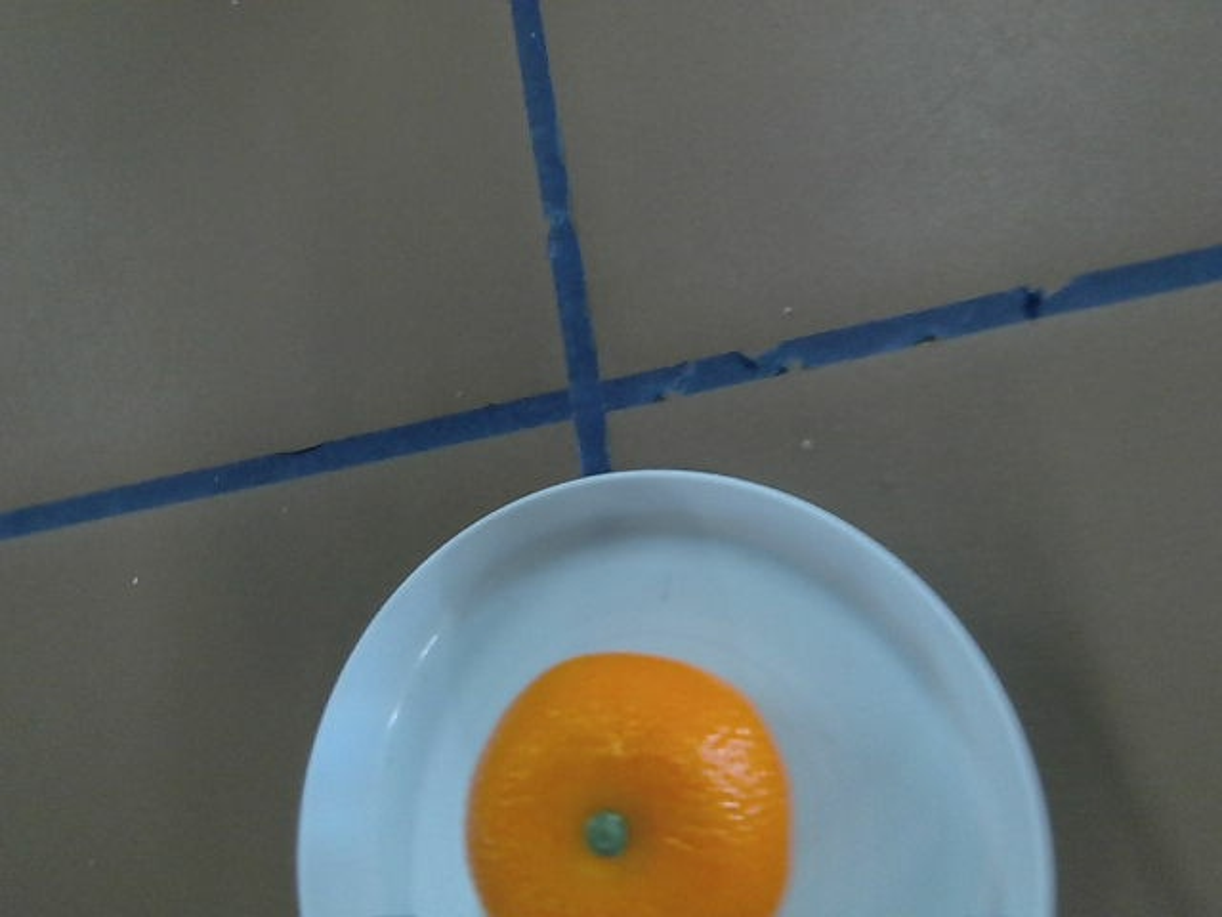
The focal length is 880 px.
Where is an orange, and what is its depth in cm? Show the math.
Location: (631, 791)
Edge pixels: (474, 785), (787, 785)
Span in pixels = 787 − 474 = 313 px
Real span ≈ 7.6 cm
Depth = focal length × real span / span in pixels = 880 × 7.6 / 313 = 21.4 cm
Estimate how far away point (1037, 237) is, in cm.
24.5
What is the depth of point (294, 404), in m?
0.290
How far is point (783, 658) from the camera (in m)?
0.234
